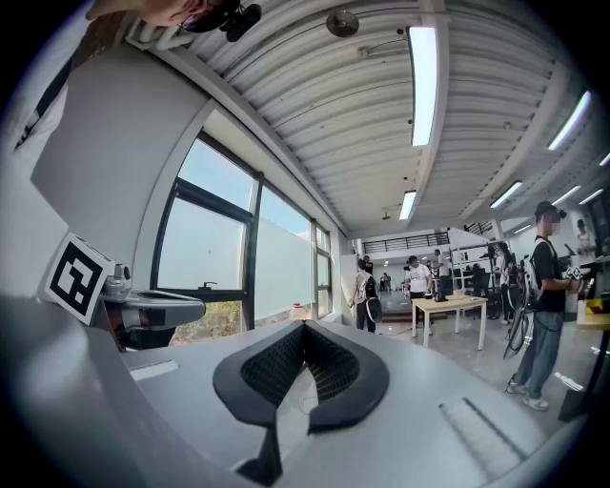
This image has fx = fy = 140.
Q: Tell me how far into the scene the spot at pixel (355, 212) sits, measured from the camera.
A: 3.32 meters.
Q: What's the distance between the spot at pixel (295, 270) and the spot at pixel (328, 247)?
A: 1.63 meters.
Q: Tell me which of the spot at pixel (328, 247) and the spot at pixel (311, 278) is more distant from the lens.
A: The spot at pixel (328, 247).
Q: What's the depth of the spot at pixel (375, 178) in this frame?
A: 2.14 meters.
